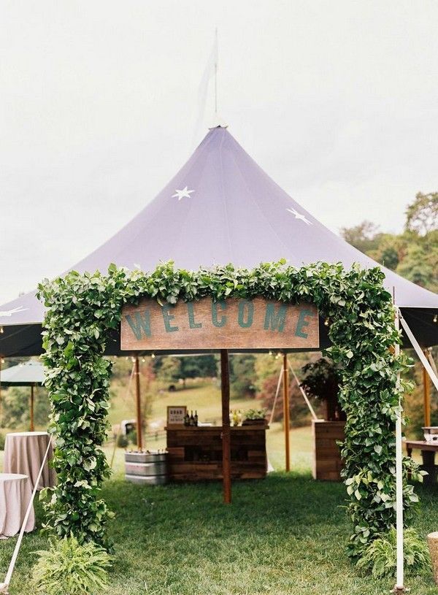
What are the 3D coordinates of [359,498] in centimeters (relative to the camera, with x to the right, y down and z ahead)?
(113, 161, 559)

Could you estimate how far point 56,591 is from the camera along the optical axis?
16.7 feet

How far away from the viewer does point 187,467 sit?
10781 millimetres

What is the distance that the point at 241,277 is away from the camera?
5.78 meters

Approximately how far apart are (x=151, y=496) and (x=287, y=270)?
502 cm

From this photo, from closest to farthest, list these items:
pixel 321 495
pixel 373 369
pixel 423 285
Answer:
pixel 373 369 → pixel 321 495 → pixel 423 285

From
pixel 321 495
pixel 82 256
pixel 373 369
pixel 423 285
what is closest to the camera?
pixel 373 369

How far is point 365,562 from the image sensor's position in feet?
18.1

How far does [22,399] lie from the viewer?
19.1 m

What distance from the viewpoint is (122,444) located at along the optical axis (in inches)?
698

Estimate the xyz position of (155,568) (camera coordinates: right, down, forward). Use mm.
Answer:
(-536, 2297, 5898)

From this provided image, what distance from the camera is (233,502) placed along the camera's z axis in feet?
28.7

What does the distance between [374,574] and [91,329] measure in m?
2.93

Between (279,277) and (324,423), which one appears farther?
(324,423)

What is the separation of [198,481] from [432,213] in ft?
27.9

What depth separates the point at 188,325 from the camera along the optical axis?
19.0 feet

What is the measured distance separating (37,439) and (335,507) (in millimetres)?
3958

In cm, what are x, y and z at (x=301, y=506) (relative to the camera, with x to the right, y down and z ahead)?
(100, 253, 843)

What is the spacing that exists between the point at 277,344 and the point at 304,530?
2484 mm

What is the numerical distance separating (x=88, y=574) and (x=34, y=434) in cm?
438

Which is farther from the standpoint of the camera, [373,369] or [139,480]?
[139,480]

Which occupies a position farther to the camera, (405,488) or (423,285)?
(423,285)

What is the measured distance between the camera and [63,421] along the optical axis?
5582 mm
